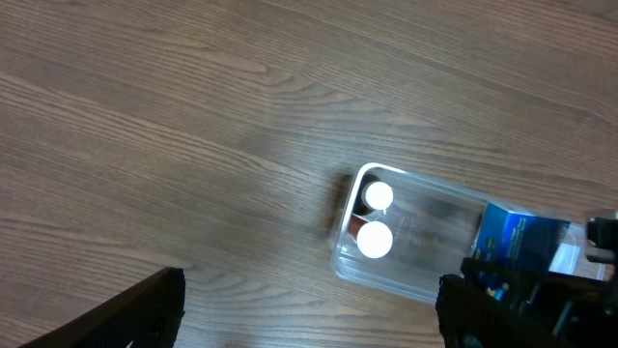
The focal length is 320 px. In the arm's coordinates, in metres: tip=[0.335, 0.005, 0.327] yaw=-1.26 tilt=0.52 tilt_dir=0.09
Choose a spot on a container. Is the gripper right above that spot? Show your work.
Container: pixel (432, 217)
Where the gripper would land: (279, 211)
Gap right in the image ≈ 0.219 m
Gap up in the image ≈ -0.006 m
Image right, in the arm's axes = (cos(yaw), sin(yaw)) = (cos(-1.26), sin(-1.26)) = (0.306, -0.952)
Image up, in the arm's axes = (-sin(yaw), cos(yaw)) = (0.952, 0.306)
Move = gap right × image right + gap up × image up = 0.219 × (0.306, -0.952) + (-0.006) × (0.952, 0.306) = (0.061, -0.210) m
Goal = tip + move = (0.335, 0.005) + (0.061, -0.210) = (0.396, -0.205) m
Length of the move = √(0.061² + (-0.210)²) = 0.219 m
Lined up (within 0.02 m)? 0.219 ≥ 0.02, so no
